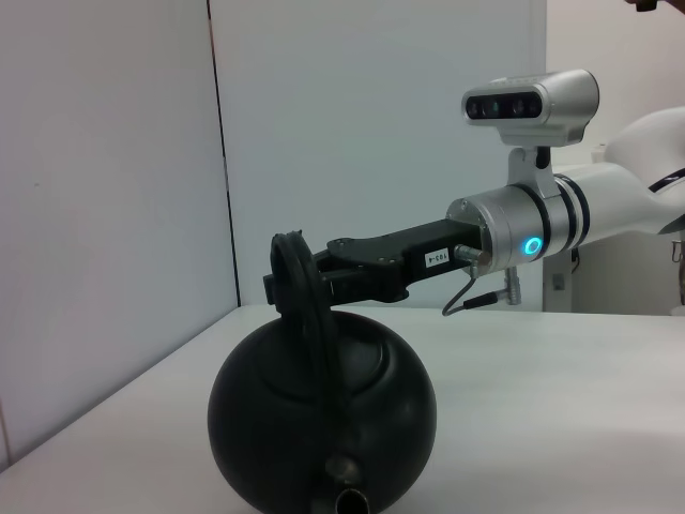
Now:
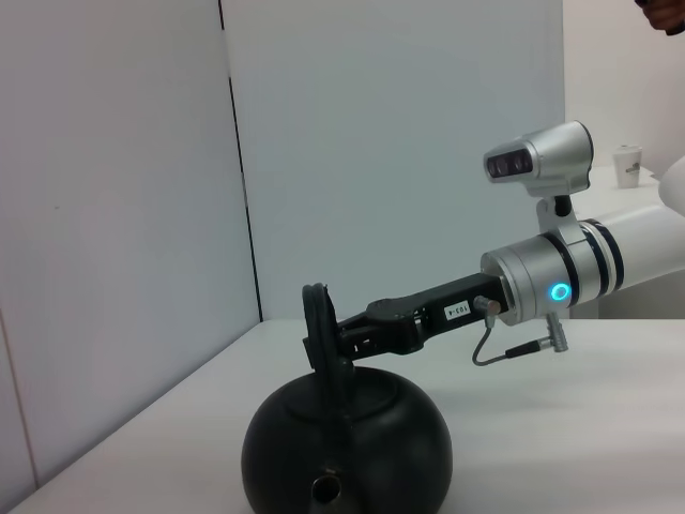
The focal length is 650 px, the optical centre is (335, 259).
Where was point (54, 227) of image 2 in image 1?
[32, 206]
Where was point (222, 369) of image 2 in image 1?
[198, 355]
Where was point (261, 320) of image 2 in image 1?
[239, 305]
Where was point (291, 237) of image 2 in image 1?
[272, 225]
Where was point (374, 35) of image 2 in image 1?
[361, 27]
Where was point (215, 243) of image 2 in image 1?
[195, 229]
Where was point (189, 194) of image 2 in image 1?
[171, 178]
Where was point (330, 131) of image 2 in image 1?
[314, 121]
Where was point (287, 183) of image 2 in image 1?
[269, 171]
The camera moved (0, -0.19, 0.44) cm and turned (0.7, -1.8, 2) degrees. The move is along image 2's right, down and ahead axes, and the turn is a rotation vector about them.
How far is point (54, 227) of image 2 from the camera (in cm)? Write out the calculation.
Same point in image 1: (32, 206)
Lens distortion: small
Without the rotation = (32, 206) rotated by (-0.7, 1.8, -2) degrees = (55, 225)
Parallax in y = 225 - 227 = -2 px, too small to triangulate
Depth: about 55.1 cm
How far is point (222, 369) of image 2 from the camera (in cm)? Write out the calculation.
Same point in image 1: (198, 355)
Lens distortion: small
Without the rotation = (198, 355) rotated by (-0.7, 1.8, -2) degrees = (222, 367)
Parallax in y = 367 - 369 = -2 px, too small to triangulate
Depth: about 73.4 cm
